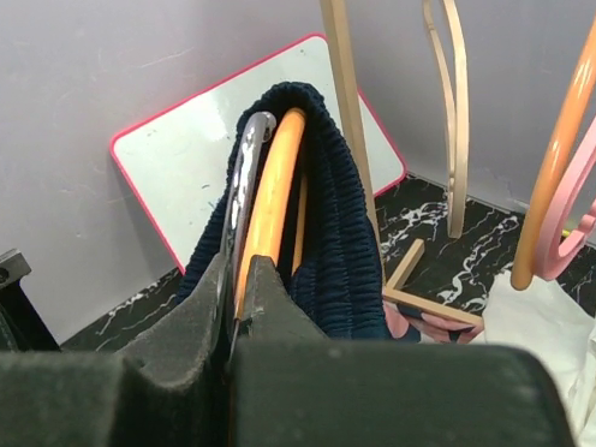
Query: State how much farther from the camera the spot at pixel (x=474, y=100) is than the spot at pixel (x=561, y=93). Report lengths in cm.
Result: About 11.4 cm.
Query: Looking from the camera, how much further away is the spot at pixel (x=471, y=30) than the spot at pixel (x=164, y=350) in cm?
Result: 68.6 cm, approximately.
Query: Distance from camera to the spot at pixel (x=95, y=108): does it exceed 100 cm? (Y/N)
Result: N
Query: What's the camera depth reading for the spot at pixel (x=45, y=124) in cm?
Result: Looks like 73.2 cm.
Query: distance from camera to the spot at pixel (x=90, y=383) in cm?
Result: About 3.2 cm.
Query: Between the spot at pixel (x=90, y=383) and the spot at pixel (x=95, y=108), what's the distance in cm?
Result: Looks like 81.5 cm.
